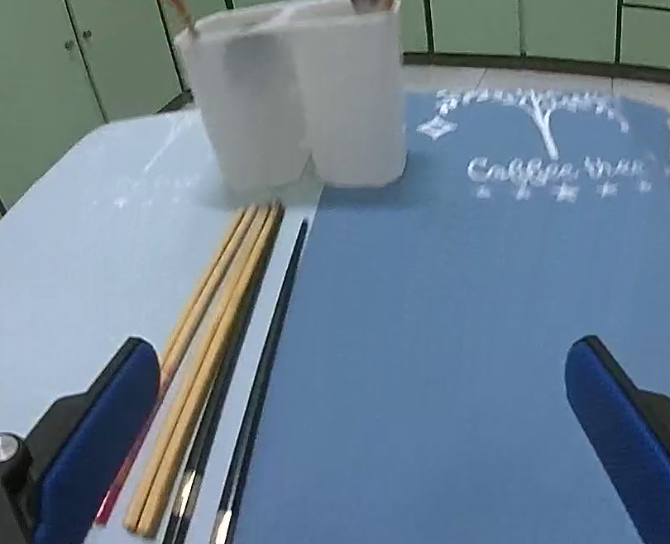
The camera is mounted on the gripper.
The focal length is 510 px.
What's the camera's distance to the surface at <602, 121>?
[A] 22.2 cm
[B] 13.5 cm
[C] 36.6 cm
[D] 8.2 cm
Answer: [C] 36.6 cm
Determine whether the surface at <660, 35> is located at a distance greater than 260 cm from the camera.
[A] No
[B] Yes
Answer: [A] No
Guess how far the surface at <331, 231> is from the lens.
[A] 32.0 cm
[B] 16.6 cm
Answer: [A] 32.0 cm
